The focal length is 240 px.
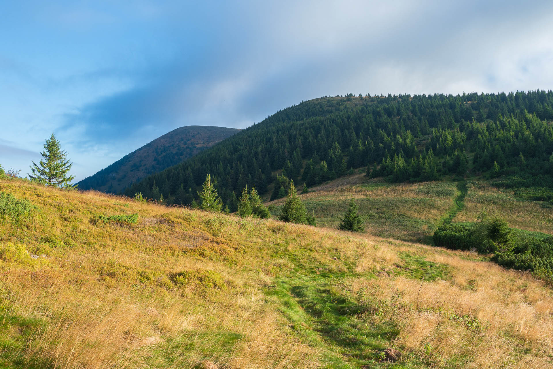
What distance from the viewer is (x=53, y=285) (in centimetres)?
491

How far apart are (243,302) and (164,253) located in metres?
4.57

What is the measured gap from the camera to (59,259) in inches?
259

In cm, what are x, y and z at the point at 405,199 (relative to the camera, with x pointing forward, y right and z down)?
(4697, 2510, 289)

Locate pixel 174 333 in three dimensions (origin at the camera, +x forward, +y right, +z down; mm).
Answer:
(4348, -1850, 2693)

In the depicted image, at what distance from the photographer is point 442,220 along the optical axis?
35781mm

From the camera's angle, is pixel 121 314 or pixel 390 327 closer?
pixel 121 314

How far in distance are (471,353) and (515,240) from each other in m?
22.4

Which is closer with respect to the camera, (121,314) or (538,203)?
(121,314)

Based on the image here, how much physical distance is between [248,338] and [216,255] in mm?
6269

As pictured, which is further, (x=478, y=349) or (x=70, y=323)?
(x=478, y=349)

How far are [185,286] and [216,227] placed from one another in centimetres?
705

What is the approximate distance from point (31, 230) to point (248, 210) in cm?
2241

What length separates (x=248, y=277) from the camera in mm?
9062

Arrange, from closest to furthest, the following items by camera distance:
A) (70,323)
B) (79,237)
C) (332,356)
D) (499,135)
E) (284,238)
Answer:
(70,323)
(332,356)
(79,237)
(284,238)
(499,135)

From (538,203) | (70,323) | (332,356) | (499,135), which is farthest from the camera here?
(499,135)

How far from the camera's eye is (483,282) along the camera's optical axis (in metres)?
11.2

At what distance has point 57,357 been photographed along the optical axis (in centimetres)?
289

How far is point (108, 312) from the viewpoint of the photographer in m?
4.41

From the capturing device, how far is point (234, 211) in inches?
2881

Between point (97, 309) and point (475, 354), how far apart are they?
7.28 meters

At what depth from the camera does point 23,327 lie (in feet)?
11.6

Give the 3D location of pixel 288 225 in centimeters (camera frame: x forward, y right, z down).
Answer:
(1764, 86, 301)
